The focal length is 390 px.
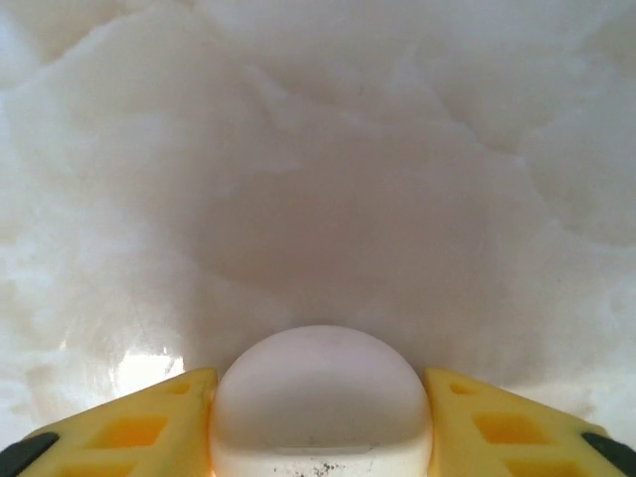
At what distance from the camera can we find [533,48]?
7.1 cm

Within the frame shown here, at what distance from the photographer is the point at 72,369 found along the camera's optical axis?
0.317ft

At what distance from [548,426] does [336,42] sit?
76mm

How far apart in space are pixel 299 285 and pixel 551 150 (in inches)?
2.30

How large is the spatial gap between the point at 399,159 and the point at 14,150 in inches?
3.10

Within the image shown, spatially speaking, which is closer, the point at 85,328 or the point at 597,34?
the point at 597,34

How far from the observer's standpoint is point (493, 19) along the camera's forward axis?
70 mm

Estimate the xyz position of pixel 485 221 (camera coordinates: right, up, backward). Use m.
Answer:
(0.035, 0.005, -0.082)

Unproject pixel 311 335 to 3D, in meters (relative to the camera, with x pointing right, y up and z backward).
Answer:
(-0.001, -0.020, -0.084)

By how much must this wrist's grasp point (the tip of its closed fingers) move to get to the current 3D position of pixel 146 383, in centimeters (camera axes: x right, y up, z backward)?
(-4.4, 0.0, -0.4)

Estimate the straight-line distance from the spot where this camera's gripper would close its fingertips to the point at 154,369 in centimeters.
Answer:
4.1

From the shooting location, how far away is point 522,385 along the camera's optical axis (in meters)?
0.10

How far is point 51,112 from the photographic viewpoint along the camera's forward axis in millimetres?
77

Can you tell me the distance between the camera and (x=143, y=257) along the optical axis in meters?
0.09

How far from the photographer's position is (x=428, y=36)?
71 millimetres

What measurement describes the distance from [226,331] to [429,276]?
4.8 cm

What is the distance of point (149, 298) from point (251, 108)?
0.05 m

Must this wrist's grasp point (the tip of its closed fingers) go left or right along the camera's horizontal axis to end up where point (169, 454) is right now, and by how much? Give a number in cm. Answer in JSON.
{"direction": "left", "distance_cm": 2.3}

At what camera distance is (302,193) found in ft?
0.27

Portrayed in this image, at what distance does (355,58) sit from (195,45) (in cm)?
3.0

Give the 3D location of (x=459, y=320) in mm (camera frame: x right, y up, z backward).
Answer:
(32, -18, -89)

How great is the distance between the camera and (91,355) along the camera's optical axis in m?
0.10
